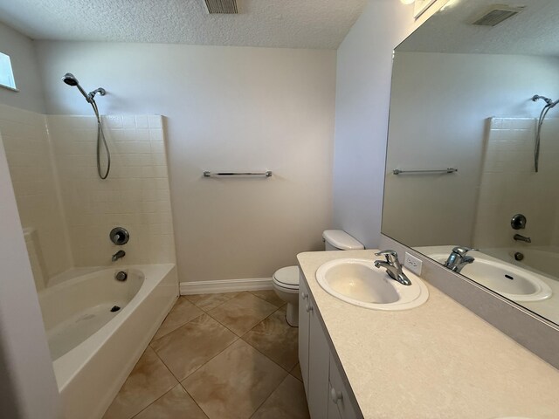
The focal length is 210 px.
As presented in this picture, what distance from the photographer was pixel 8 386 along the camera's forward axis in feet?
2.02

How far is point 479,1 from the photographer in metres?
0.74

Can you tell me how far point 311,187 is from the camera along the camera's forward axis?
2.09 m

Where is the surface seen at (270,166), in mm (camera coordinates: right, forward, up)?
(-88, 2012, 415)

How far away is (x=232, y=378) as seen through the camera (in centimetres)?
129

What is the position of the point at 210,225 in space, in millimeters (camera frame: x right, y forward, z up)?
(-684, 2068, -159)

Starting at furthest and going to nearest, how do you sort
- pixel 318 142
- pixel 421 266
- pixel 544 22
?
pixel 318 142 > pixel 421 266 > pixel 544 22

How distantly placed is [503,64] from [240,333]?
6.58ft

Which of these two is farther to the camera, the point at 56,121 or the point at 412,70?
the point at 56,121

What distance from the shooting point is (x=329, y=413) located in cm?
71

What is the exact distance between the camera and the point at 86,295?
1792mm

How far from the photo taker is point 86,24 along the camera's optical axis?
60.2 inches

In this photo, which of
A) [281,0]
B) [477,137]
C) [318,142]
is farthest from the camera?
[318,142]

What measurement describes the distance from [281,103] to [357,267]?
1.58m

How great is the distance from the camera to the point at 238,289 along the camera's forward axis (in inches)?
86.4

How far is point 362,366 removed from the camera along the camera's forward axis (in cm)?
53

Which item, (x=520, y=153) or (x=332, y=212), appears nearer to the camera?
(x=520, y=153)

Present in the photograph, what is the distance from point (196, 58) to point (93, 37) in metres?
0.78

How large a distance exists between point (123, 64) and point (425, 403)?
265 cm

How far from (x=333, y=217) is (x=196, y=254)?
143 centimetres

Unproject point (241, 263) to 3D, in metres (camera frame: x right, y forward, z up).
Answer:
(-0.39, 2.17, -0.56)

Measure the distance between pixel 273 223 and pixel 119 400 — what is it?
1573 mm
